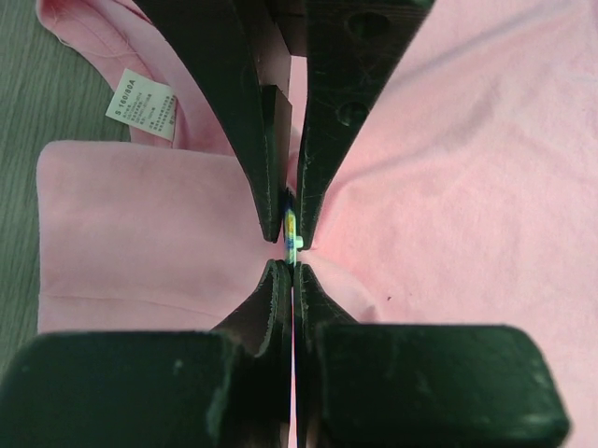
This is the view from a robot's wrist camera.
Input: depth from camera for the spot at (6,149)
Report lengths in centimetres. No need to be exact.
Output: Around 20 centimetres.
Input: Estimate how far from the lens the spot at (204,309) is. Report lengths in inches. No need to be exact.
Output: Around 8 inches.
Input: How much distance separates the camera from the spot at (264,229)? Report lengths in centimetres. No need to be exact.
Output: Around 16 centimetres.
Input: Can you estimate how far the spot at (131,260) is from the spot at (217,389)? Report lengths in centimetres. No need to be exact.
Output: Around 20 centimetres.
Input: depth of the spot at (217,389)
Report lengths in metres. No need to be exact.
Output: Around 0.03 metres.
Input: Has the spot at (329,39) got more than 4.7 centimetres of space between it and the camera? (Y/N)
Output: Y.
